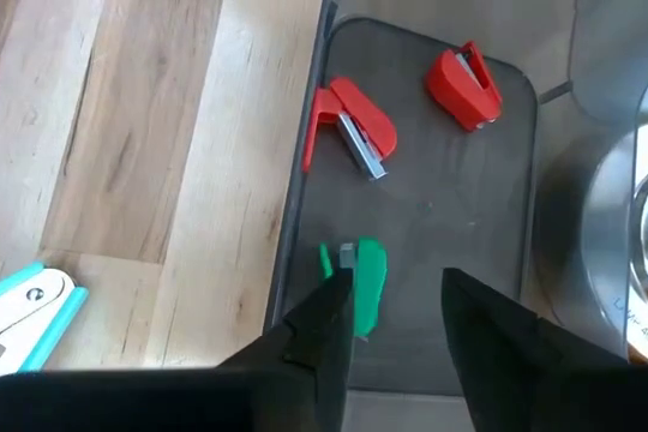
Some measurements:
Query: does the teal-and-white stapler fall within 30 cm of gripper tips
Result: Yes.
